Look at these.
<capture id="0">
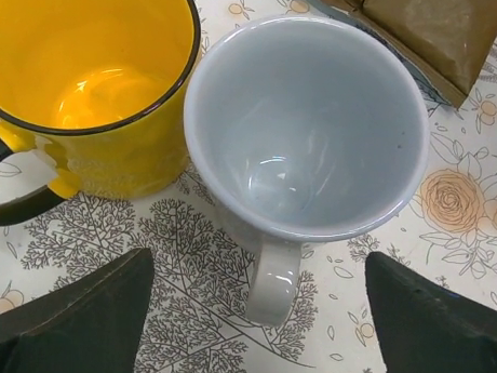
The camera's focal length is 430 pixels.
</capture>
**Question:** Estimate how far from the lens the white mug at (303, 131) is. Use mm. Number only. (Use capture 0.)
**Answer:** 194

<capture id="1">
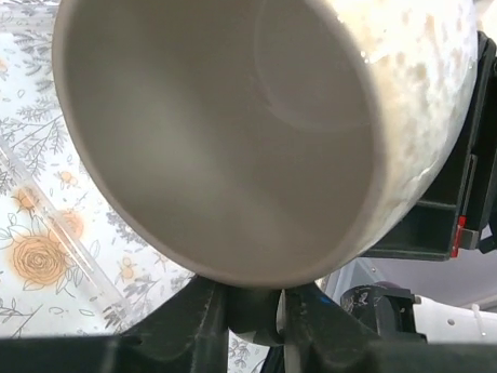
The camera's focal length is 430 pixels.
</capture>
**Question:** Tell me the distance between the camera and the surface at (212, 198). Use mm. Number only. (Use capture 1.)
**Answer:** 124

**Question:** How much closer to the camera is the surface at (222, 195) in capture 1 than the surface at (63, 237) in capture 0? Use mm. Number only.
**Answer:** 95

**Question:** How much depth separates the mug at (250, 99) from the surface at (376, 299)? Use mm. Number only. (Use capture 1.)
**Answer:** 284

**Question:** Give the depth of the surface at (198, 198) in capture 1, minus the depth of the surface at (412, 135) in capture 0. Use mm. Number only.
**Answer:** -25

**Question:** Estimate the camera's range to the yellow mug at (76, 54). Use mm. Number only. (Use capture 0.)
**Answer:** 220

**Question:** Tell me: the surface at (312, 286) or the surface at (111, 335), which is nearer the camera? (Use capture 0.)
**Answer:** surface at (111, 335)

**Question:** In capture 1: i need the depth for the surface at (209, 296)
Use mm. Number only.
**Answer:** 98

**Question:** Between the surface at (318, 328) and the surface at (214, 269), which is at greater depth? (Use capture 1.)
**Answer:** surface at (214, 269)

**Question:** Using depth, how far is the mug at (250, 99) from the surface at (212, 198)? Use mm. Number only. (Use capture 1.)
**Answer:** 33

